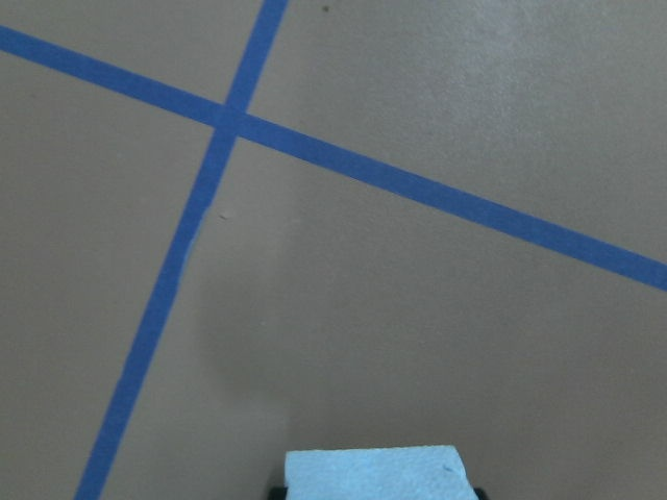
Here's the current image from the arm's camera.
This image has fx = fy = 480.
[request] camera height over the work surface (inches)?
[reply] 7.7
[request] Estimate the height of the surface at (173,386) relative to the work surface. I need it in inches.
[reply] 0.0
